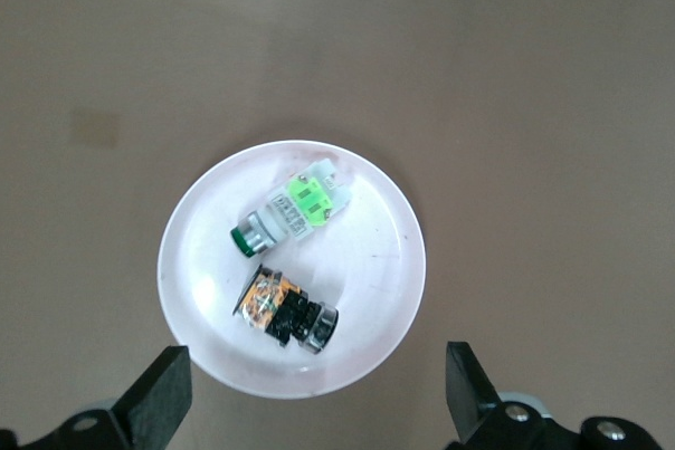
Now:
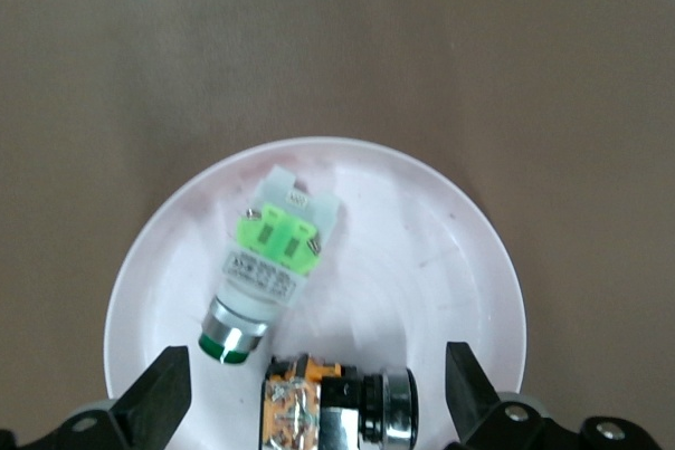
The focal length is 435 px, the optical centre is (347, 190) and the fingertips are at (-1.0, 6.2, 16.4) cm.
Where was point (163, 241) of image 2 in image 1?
[235, 166]
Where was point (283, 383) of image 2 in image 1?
[267, 280]
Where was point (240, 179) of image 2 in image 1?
[300, 153]
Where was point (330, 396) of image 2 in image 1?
[289, 301]
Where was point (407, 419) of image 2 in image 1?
[323, 336]
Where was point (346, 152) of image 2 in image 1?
[368, 170]
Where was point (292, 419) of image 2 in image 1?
[261, 302]
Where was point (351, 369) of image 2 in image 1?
[305, 293]
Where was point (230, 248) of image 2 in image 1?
[281, 191]
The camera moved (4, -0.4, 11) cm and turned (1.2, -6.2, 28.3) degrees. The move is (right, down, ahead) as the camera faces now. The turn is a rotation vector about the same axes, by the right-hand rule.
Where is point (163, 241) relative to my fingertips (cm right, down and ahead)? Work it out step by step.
Match in image 1: (235, 166)
Lens distortion: small
With the camera's turn undone = (235, 166) rotated by (-1.2, 6.2, -28.3) degrees = (286, 219)
Shift in x = 286 - 163 = 123 px
Pixels from centre = 286 - 347 = -61 px
Depth = (focal length * move right - pixels from centre * move ahead) / shift = (435 * 4 - (-61) * 11) / 123 = (1740 - (-671)) / 123 = 2411 / 123 = 19.6 cm
Right of the camera = (x - centre x) * depth / focal length = (163 - 347) * 19.6 / 435 = -8.3 cm
Down from the camera = (y - centre y) * depth / focal length = (241 - 190) * 19.6 / 435 = 2.3 cm
Offset = (right, down, depth) - fingertips = (-8.3, 2.3, 19.6) - (-1.0, 6.2, 16.4) = (-7.3, -3.9, 3.2) cm
Is that point where the fingertips would close? no
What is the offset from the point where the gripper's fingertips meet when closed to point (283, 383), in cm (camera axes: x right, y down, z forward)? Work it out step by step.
Match in image 1: (267, 280)
Lens distortion: small
With the camera's turn undone = (267, 280) rotated by (-1.2, 6.2, -28.3) degrees = (367, 304)
Shift in x = 367 - 283 = 84 px
Pixels from centre = 367 - 347 = 20 px
Depth = (focal length * move right - pixels from centre * move ahead) / shift = (435 * 4 - 20 * 11) / 84 = (1740 - 220) / 84 = 1520 / 84 = 18.1 cm
Right of the camera = (x - centre x) * depth / focal length = (283 - 347) * 18.1 / 435 = -2.7 cm
Down from the camera = (y - centre y) * depth / focal length = (383 - 190) * 18.1 / 435 = 8.0 cm
Offset = (right, down, depth) - fingertips = (-2.7, 8.0, 18.1) - (-1.0, 6.2, 16.4) = (-1.7, 1.8, 1.7) cm
Is that point where the fingertips would close? no
